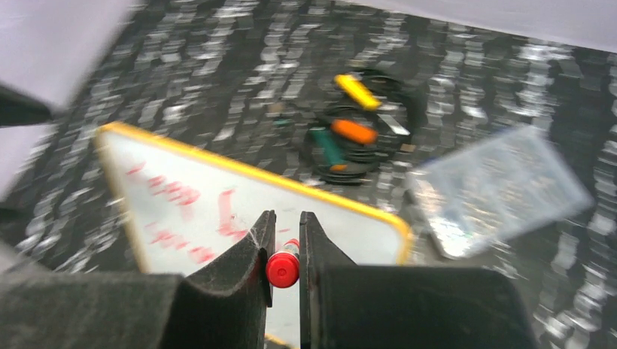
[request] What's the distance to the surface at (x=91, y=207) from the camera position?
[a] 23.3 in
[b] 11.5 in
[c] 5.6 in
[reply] a
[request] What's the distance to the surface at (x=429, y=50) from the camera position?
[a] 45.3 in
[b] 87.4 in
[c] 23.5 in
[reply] c
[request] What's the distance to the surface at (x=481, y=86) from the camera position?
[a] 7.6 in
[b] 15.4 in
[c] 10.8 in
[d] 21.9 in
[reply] d
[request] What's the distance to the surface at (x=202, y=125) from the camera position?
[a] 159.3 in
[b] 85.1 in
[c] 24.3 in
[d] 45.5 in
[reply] c
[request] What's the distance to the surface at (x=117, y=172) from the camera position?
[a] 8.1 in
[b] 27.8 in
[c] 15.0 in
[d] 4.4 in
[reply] c
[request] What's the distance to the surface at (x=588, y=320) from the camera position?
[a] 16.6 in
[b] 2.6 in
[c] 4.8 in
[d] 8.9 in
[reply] a
